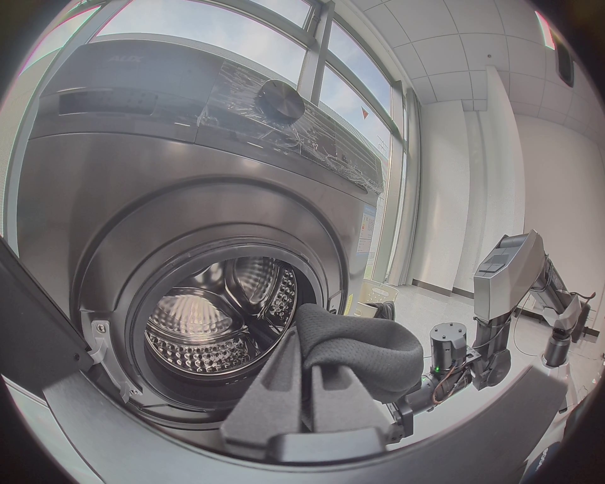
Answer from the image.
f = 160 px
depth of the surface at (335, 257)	306 millimeters
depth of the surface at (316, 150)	208 millimeters
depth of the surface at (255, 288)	563 millimeters
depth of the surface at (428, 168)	1845 millimeters
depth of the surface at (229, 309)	496 millimeters
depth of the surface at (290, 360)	63 millimeters
